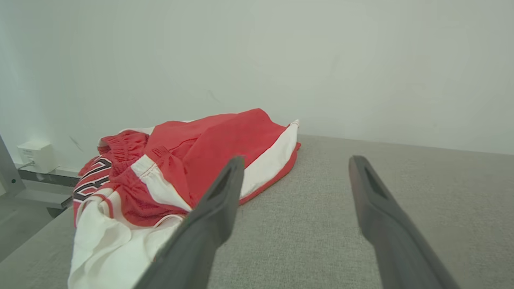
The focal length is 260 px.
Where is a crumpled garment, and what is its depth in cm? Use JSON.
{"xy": [181, 176], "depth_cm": 25.4}
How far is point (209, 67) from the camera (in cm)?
65.2
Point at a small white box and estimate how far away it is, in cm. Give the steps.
Pixel: (35, 154)
Opposite edges: (32, 141), (45, 172)
Size in the image = √((45 - 32)² + (172 - 141)²) = 34 px
Real size ≈ 10.8 cm
Distance from the camera = focal length · real size / size in the image = 260 · 10.8 / 34 = 82.6 cm
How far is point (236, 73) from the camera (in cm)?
65.2
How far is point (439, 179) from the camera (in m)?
0.37
